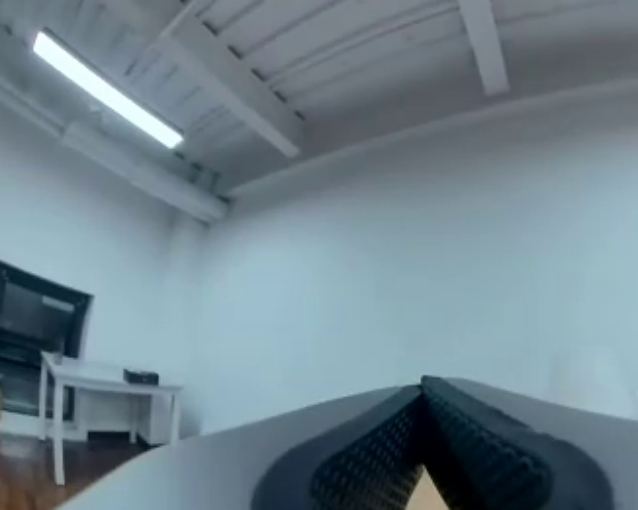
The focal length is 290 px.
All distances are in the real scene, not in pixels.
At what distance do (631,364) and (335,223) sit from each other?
1826 mm

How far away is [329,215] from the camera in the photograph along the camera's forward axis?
207.8 centimetres

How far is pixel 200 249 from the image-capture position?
3186 millimetres

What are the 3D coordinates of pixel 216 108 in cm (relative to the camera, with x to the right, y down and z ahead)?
(-82.4, -106.7, 216.1)

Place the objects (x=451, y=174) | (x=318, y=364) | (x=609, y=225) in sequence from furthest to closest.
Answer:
(x=318, y=364) → (x=451, y=174) → (x=609, y=225)

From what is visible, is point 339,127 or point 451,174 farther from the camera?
point 339,127

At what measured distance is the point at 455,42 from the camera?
1.273 m

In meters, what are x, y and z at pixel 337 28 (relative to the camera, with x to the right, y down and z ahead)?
(0.020, -1.248, 1.404)

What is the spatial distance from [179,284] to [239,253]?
83.1 cm

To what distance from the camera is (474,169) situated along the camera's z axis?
1.425 meters

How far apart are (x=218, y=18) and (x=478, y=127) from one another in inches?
66.35

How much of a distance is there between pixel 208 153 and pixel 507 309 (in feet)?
8.908

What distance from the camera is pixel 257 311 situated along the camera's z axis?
228.4 cm

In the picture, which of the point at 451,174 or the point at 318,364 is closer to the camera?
the point at 451,174

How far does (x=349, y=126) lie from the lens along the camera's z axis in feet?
6.656

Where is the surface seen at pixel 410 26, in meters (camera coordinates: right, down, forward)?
(0.403, -1.240, 1.276)

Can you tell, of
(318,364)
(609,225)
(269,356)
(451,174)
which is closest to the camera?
(609,225)

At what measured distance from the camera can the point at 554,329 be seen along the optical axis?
964 millimetres

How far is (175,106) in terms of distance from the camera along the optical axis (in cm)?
222.1

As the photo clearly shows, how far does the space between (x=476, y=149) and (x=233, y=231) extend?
7.246 feet

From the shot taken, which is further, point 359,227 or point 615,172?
point 359,227

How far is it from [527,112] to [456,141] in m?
0.464

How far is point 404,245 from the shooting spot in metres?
1.612
